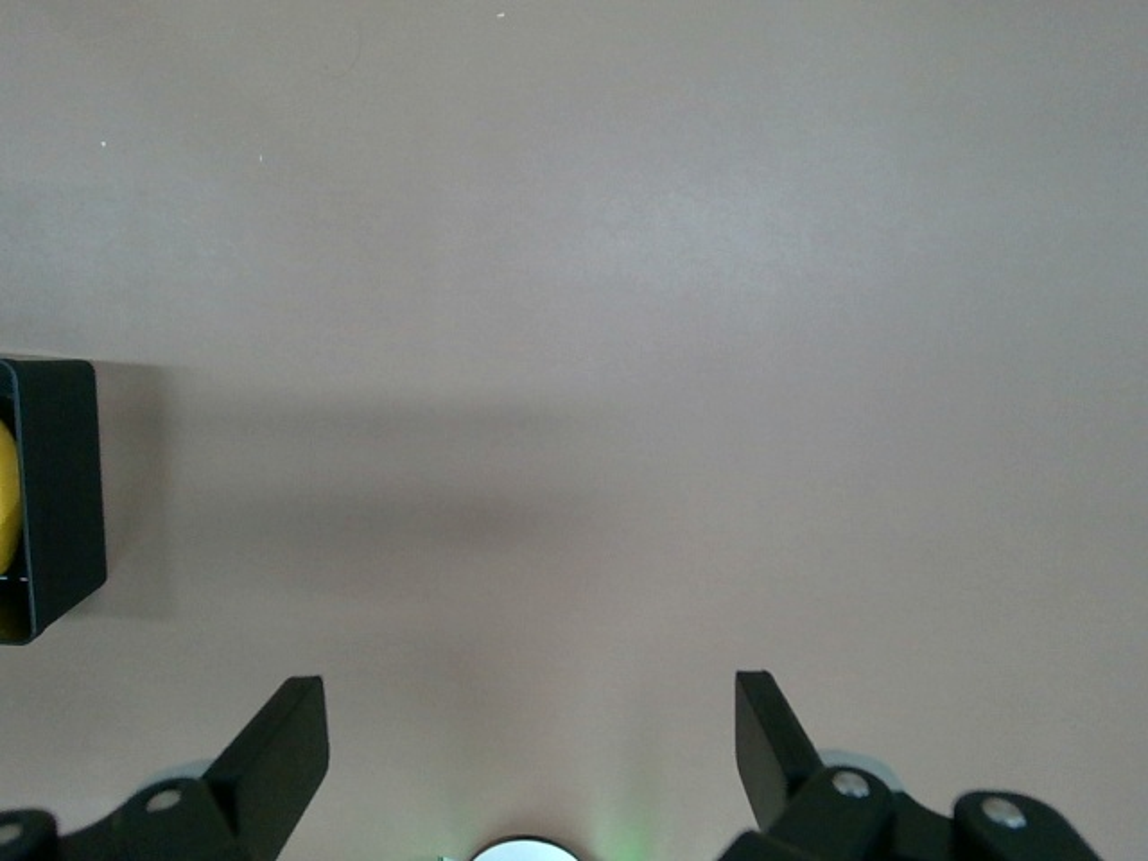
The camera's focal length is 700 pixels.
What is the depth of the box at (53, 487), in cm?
60.5
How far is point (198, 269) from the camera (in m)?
0.625
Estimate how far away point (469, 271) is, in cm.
62.0
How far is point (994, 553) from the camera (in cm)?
65.5
